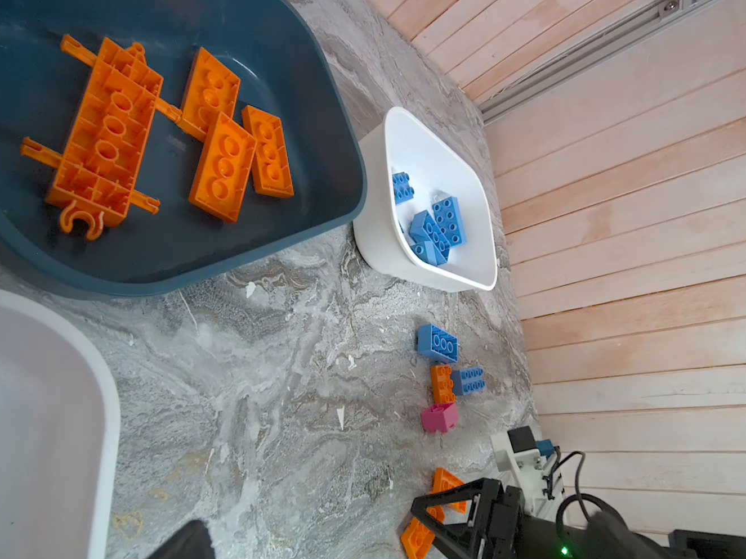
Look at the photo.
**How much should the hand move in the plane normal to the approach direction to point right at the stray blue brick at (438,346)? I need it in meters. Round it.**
right by 0.06 and down by 0.14

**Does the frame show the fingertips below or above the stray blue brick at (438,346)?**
below

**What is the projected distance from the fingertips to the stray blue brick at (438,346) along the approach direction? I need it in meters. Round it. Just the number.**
0.34

